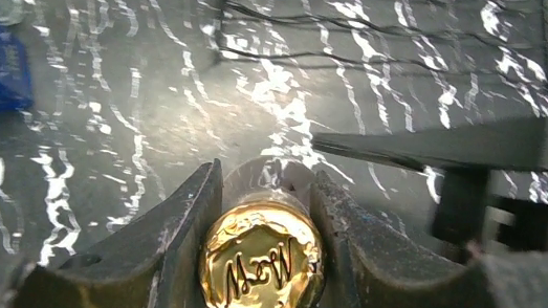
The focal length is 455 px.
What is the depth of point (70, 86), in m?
0.399
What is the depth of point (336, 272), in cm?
9.4
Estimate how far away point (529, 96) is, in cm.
48.7
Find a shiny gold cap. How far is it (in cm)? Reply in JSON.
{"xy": [261, 270], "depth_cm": 10.0}
